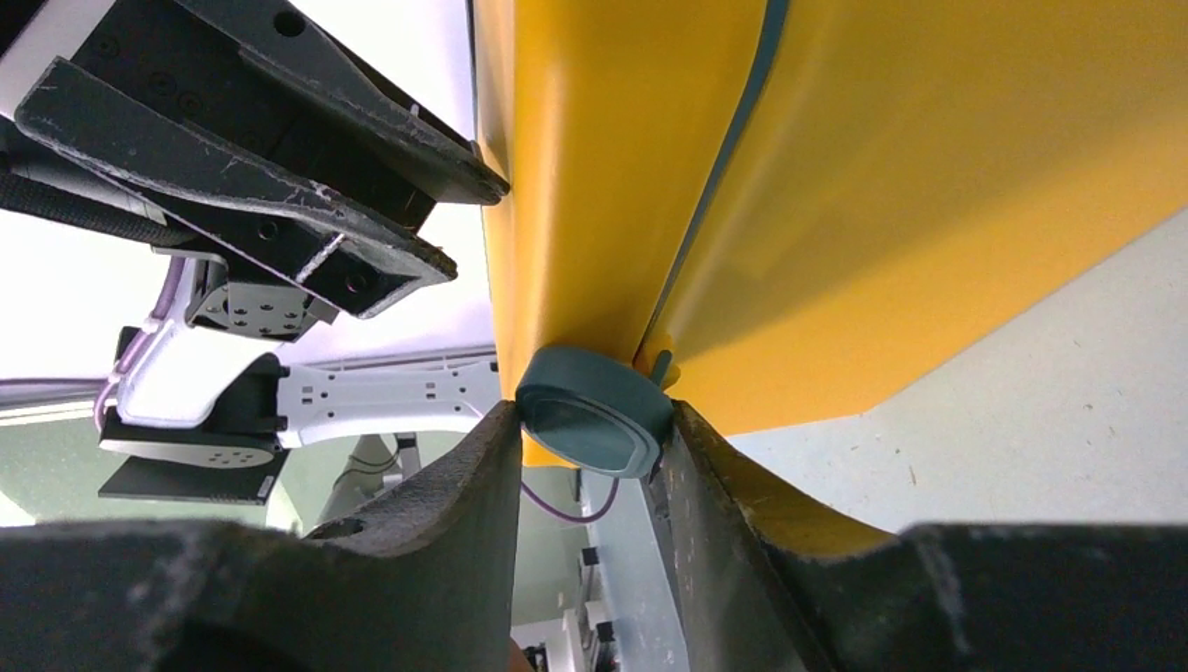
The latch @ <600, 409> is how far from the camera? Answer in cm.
Its depth is about 12.6 cm.

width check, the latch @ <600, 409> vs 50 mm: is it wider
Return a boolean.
false

